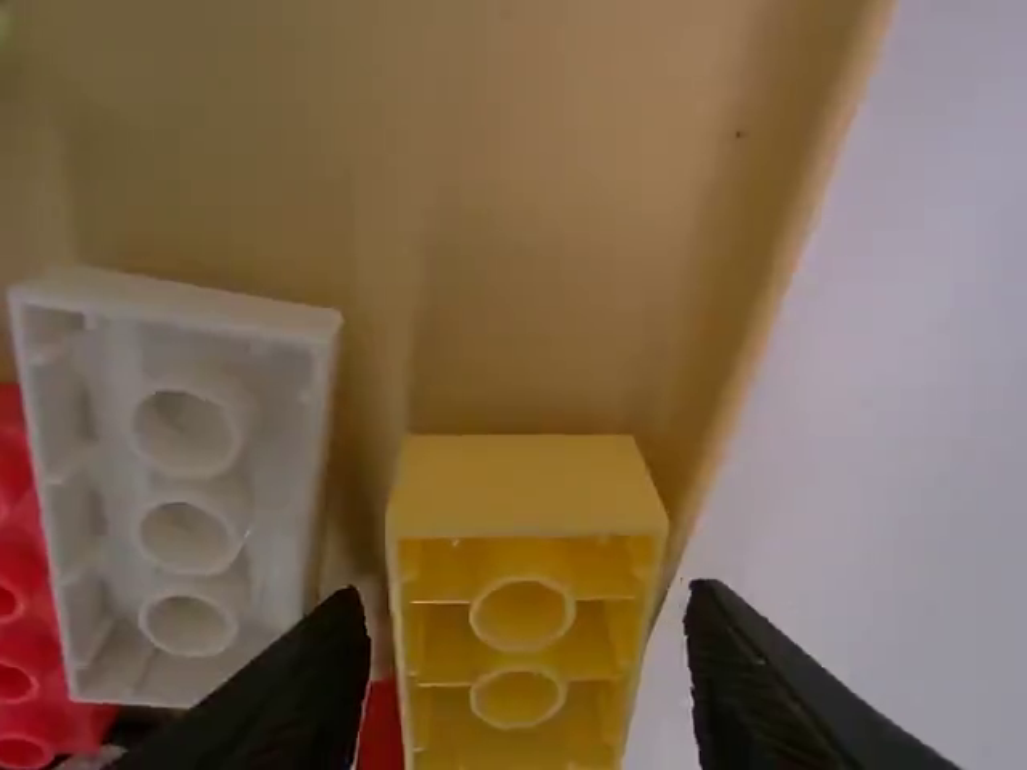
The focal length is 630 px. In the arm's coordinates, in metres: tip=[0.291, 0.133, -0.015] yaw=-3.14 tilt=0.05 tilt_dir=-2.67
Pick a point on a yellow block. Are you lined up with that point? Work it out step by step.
Yellow block: at (528, 485)
Where the gripper would land: (530, 618)
Gap right in the image ≈ -0.001 m
Gap up in the image ≈ 0.029 m
Image right, in the arm's axes = (cos(yaw), sin(yaw)) = (cos(-3.14), sin(-3.14)) = (-1.000, -0.002)
Image up, in the arm's axes = (-sin(yaw), cos(yaw)) = (0.002, -1.000)
Move = gap right * image right + gap up * image up = -0.001 * (-1.000, -0.002) + 0.029 * (0.002, -1.000) = (0.001, -0.029) m
Goal = tip + move = (0.291, 0.133) + (0.001, -0.029) = (0.292, 0.104) m
Distance to move = sqrt(0.001^2 + (-0.029)^2) = 0.029 m
Lined up (within 0.02 m)? 0.029 >= 0.02, so no
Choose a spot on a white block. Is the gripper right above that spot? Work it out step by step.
White block: at (188, 482)
Where the gripper would land: (530, 618)
Gap right in the image ≈ -0.044 m
Gap up in the image ≈ 0.027 m
Image right, in the arm's axes = (cos(yaw), sin(yaw)) = (cos(-3.14), sin(-3.14)) = (-1.000, -0.002)
Image up, in the arm's axes = (-sin(yaw), cos(yaw)) = (0.002, -1.000)
Move = gap right * image right + gap up * image up = -0.044 * (-1.000, -0.002) + 0.027 * (0.002, -1.000) = (0.044, -0.027) m
Goal = tip + move = (0.291, 0.133) + (0.044, -0.027) = (0.335, 0.106) m
Distance to move = sqrt(0.044^2 + (-0.027)^2) = 0.052 m
Lined up (within 0.02 m)? 0.052 >= 0.02, so no
